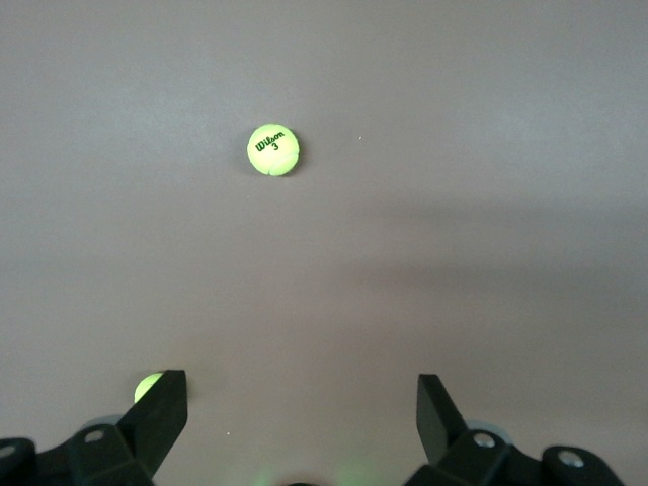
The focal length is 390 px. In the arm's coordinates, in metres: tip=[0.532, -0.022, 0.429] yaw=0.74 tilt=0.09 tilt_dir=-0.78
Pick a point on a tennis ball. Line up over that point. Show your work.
Tennis ball: at (273, 146)
Going straight down, the gripper lands at: (318, 237)
Error right in the image: about -0.053 m
Error up in the image: about 0.130 m
Image right, in the arm's axes = (cos(yaw), sin(yaw)) = (cos(0.74), sin(0.74)) = (0.738, 0.674)
Image up, in the arm's axes = (-sin(yaw), cos(yaw)) = (-0.674, 0.738)
Move = error right * image right + error up * image up = -0.053 * (0.738, 0.674) + 0.130 * (-0.674, 0.738) = (-0.127, 0.060) m
Target = tip + move = (0.532, -0.022) + (-0.127, 0.060) = (0.405, 0.038) m
Length of the move = sqrt((-0.127)^2 + 0.060^2) = 0.140 m
Lined up to begin with (within 0.02 m)? 0.140 >= 0.02, so no
